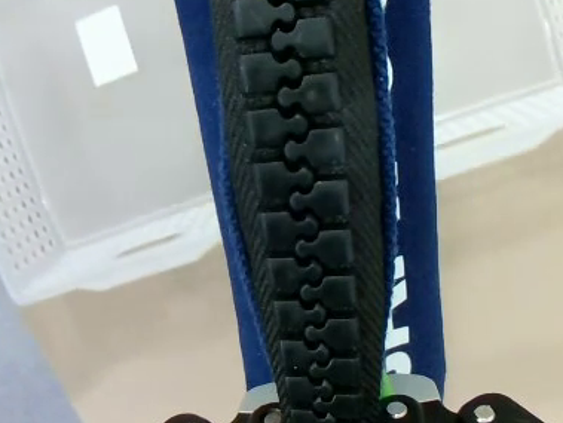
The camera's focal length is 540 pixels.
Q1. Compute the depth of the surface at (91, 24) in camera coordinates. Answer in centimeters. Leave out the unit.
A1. 36.0

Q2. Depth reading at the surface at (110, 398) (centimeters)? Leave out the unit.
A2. 44.7

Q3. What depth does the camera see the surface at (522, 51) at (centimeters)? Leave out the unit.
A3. 34.2

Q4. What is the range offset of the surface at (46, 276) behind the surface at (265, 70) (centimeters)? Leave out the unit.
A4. 29.7

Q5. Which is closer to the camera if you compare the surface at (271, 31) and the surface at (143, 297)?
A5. surface at (271, 31)

